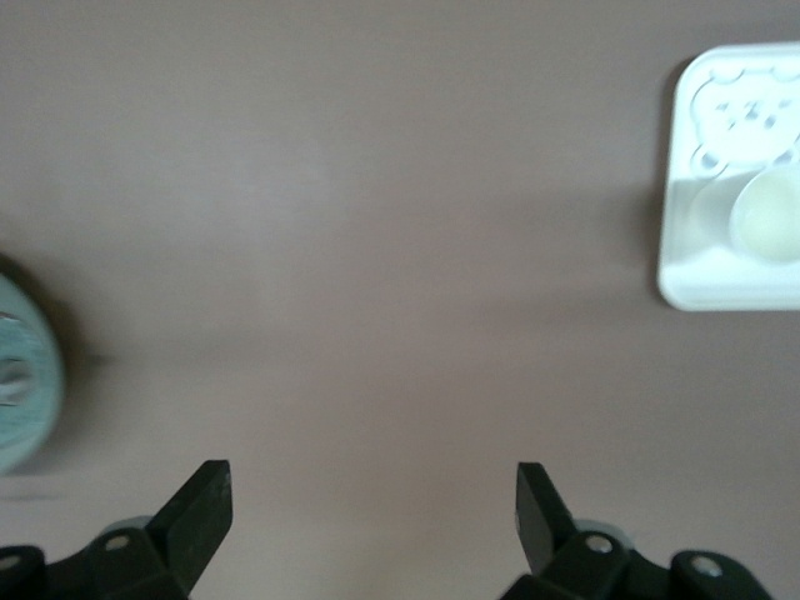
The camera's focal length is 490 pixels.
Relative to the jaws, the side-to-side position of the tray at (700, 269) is 11in right.
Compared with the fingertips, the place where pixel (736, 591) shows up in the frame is lower.
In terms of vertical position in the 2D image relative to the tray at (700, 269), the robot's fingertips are further down.
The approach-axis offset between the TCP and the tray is 11in.
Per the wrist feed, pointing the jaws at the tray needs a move up.
